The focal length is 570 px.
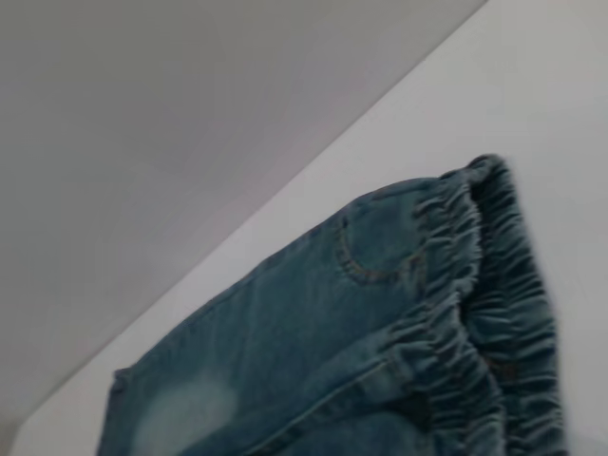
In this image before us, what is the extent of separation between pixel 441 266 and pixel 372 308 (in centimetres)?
6.0

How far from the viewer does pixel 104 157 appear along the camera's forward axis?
511mm

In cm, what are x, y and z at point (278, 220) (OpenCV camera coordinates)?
(-3.1, -0.7, 52.4)

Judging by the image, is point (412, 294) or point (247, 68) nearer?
point (412, 294)

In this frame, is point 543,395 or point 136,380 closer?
point 543,395

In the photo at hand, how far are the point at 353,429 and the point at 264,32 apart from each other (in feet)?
0.926

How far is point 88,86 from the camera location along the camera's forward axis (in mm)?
454

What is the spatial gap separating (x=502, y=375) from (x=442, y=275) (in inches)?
2.52

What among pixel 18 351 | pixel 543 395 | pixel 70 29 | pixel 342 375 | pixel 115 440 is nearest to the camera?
pixel 543 395

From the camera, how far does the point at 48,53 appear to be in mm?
429

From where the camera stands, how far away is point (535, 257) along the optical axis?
0.939 feet

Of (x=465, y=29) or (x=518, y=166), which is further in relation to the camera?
(x=465, y=29)

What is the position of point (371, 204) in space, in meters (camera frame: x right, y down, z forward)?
(0.041, -0.017, 0.399)

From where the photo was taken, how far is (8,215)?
56.3 centimetres

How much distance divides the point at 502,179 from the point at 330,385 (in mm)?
148

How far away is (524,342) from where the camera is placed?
259 millimetres

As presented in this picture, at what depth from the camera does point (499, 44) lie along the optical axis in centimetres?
38.8

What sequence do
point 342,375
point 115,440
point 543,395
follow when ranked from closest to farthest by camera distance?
point 543,395 → point 342,375 → point 115,440

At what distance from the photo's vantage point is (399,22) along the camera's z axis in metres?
0.428

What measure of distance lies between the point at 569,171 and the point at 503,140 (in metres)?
0.056

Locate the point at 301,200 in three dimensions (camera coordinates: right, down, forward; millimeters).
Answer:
(-10, -25, 507)

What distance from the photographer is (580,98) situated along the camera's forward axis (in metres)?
0.311

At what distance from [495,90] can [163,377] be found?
0.375 meters
